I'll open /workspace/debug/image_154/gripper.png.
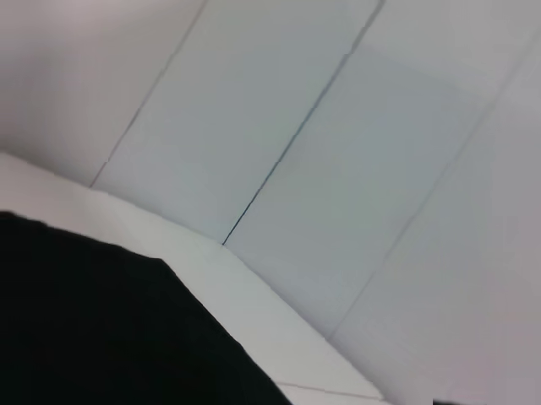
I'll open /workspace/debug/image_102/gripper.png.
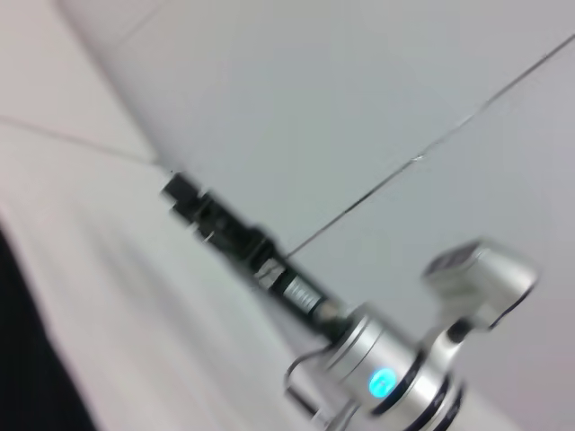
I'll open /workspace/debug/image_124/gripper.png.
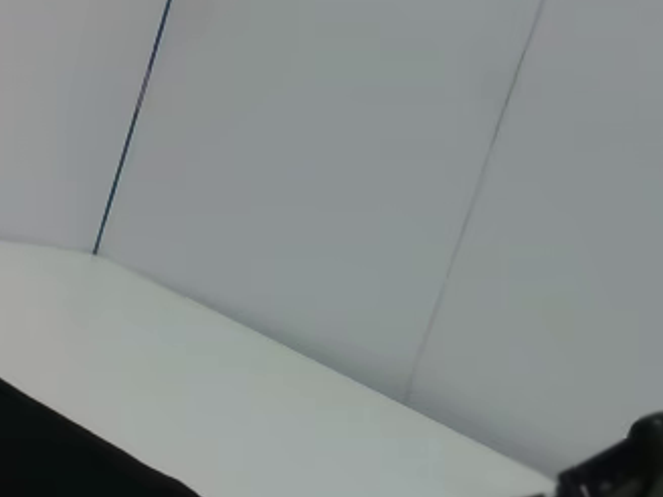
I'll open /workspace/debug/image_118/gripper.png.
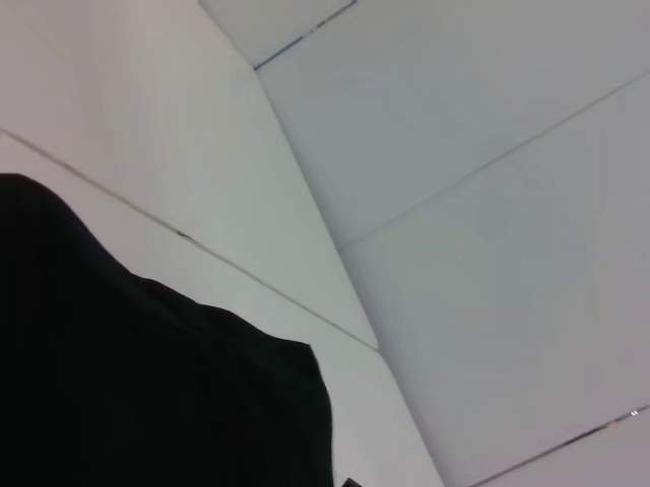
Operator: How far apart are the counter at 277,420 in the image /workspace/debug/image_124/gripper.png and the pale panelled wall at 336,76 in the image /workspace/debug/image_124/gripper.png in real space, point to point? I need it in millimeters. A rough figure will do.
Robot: 368 mm
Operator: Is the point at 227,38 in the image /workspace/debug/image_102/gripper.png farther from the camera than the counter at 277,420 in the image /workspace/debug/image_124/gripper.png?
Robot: No
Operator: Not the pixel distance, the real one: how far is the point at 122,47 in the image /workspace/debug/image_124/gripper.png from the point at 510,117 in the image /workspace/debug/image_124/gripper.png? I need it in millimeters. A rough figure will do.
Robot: 387 mm
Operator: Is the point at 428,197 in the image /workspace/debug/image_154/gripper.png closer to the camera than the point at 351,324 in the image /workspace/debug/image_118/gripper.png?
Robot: No
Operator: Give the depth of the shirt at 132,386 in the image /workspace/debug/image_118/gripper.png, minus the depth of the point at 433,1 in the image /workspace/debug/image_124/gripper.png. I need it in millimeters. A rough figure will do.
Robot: -761 mm
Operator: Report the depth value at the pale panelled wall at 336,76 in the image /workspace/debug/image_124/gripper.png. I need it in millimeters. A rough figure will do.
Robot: 1098 mm
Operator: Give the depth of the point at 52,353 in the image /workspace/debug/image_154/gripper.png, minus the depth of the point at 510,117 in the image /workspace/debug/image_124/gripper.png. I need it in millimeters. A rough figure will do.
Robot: -595 mm
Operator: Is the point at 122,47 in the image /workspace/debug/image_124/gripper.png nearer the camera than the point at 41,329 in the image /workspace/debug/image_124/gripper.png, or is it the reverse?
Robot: The point at 41,329 in the image /workspace/debug/image_124/gripper.png
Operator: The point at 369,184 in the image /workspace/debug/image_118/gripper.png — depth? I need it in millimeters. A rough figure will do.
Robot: 932 mm
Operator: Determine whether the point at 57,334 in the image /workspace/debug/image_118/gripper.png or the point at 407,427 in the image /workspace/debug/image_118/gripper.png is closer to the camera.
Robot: The point at 57,334 in the image /workspace/debug/image_118/gripper.png
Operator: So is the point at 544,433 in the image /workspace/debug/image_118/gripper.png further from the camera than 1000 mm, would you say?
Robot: No
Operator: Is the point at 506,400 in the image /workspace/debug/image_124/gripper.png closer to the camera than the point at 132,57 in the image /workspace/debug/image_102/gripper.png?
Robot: No
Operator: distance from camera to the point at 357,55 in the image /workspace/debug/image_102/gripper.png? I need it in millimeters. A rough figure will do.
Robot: 655 mm
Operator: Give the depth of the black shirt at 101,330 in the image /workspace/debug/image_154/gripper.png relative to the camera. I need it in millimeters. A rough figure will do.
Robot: 503 mm
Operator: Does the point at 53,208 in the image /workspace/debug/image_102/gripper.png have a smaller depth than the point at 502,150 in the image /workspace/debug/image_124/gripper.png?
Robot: Yes
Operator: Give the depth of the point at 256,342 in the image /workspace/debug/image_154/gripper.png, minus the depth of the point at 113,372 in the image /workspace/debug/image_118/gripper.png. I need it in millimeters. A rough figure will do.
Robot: 485 mm
